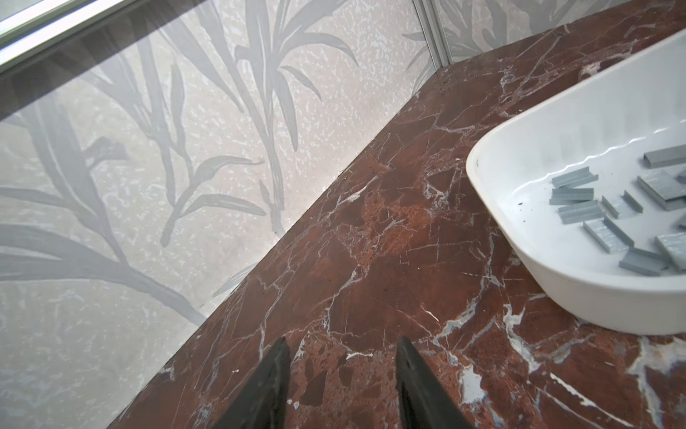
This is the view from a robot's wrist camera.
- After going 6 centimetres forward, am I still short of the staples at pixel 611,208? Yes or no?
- Yes.
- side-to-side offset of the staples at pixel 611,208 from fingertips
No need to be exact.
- It comes to 8 inches to the right.
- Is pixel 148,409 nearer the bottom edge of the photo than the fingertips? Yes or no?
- Yes.
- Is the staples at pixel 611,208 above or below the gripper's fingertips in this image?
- In the image, the staples at pixel 611,208 is above the gripper's fingertips.
